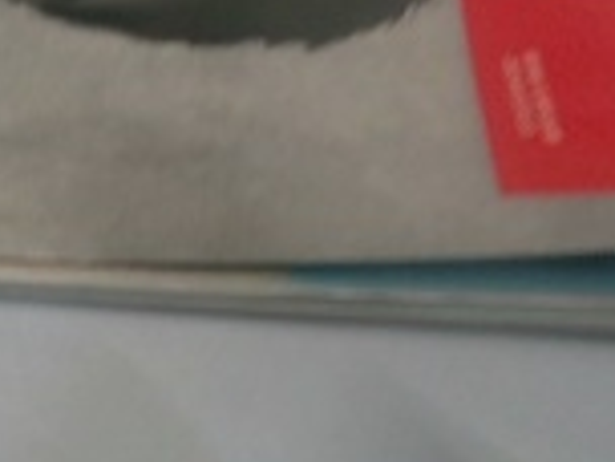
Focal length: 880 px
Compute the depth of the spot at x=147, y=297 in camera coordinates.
About 13.3cm
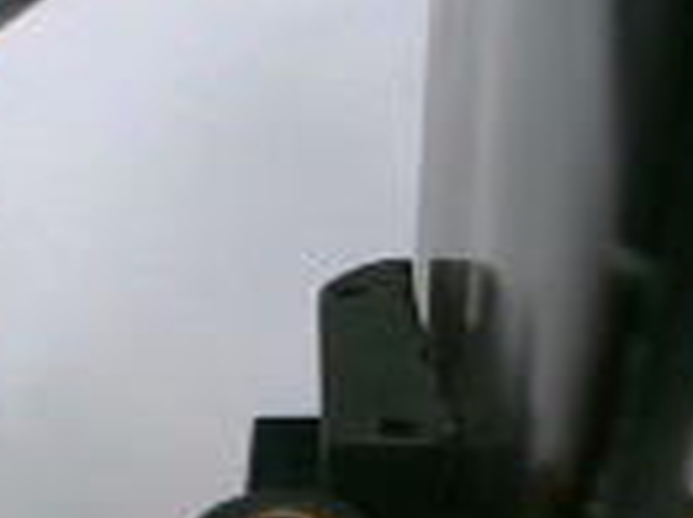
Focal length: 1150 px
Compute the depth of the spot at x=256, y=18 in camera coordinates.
About 51.1cm
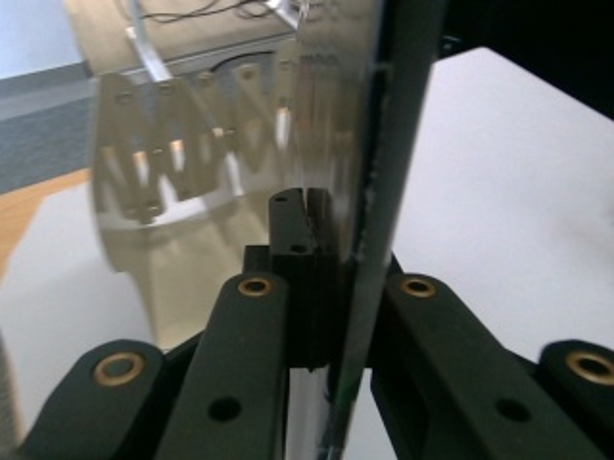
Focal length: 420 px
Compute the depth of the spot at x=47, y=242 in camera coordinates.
About 39.4cm
